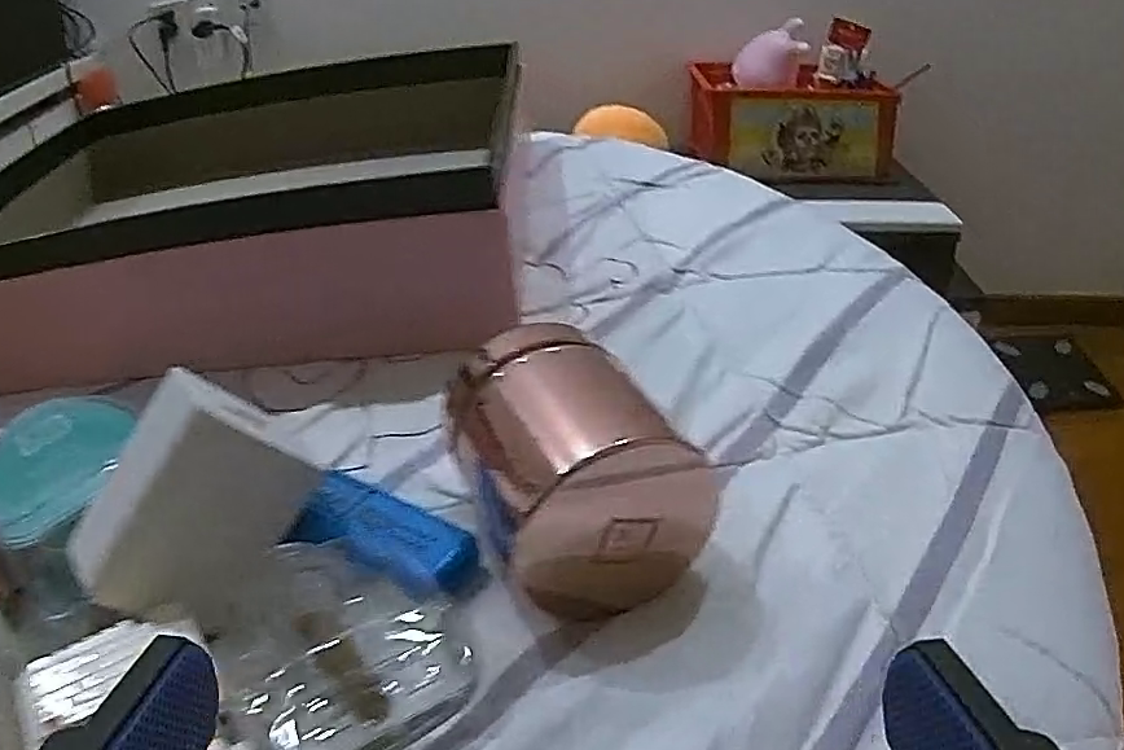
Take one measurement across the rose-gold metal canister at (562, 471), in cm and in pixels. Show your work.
True size ~ 6.5 cm
Endpoints: (463, 366), (672, 587)
Size in pixels = sqrt((672 - 463)**2 + (587 - 366)**2) = 304 px
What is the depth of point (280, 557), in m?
0.17
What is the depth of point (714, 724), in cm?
13.6
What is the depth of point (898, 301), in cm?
25.7
